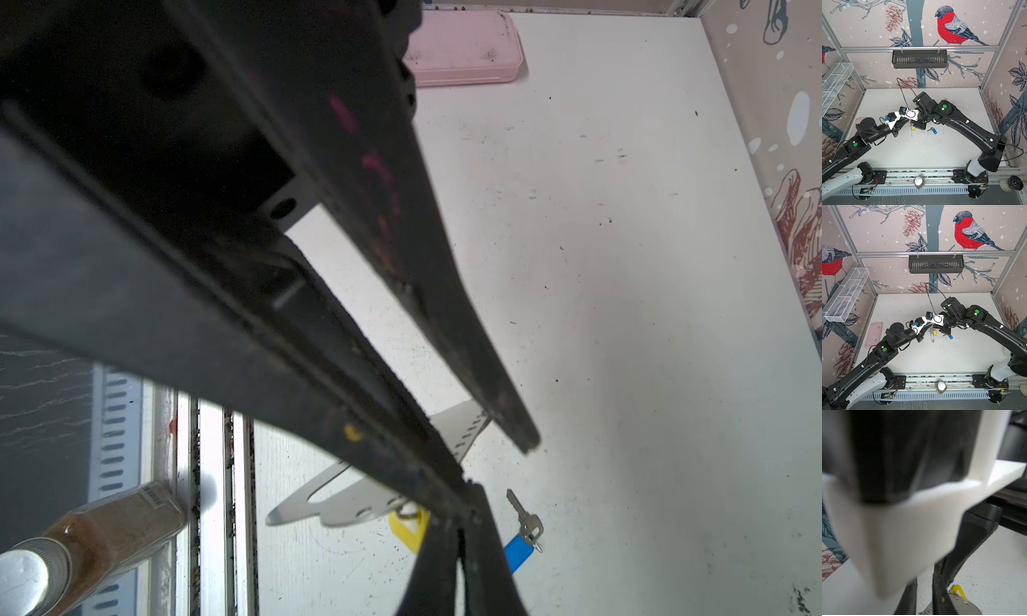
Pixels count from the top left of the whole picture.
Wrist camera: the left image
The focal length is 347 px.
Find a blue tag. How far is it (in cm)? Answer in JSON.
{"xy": [519, 553], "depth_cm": 35.5}
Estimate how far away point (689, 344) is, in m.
0.441
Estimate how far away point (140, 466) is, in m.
0.322
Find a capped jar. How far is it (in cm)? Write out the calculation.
Position in the image: (92, 537)
Edge pixels: (55, 523), (96, 591)
Span in the image = √((96 - 55)² + (591 - 523)²) = 79 px
True span ≈ 5.0 cm
Distance from the camera = focal length × true span / span in the image = 347 × 5.0 / 79 = 22.0 cm
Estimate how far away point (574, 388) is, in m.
0.404
